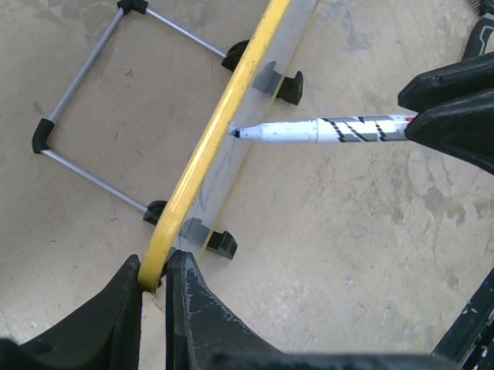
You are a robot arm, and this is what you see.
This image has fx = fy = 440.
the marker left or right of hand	Right.
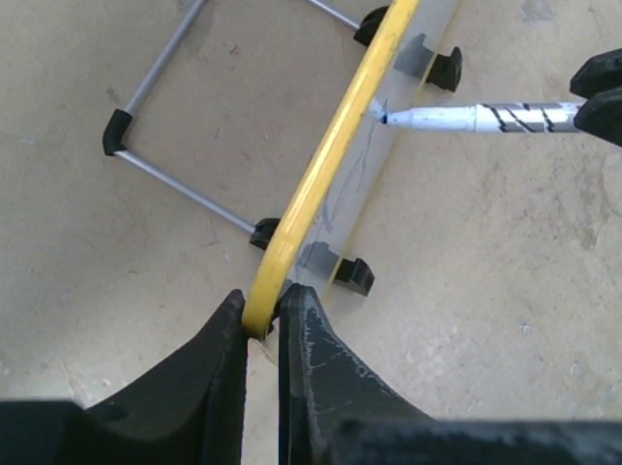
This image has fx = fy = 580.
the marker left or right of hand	Right.
